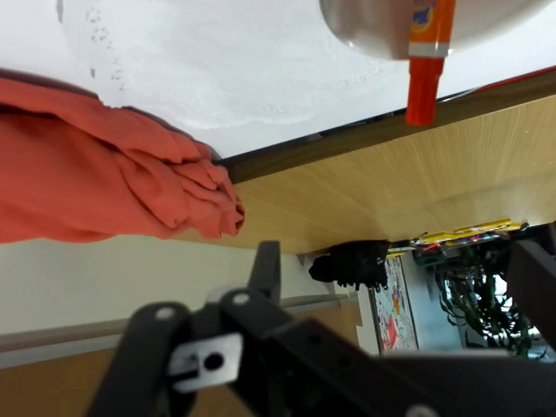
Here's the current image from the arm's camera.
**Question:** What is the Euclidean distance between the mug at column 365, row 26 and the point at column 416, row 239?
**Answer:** 1593 millimeters

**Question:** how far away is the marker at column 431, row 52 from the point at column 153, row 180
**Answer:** 294 millimeters

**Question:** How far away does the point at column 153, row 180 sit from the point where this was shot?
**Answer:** 400 millimeters

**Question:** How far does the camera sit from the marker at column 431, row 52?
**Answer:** 166 millimeters

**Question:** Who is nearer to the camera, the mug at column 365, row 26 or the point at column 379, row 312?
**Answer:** the mug at column 365, row 26

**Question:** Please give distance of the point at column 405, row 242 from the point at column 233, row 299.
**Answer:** 1666 millimeters

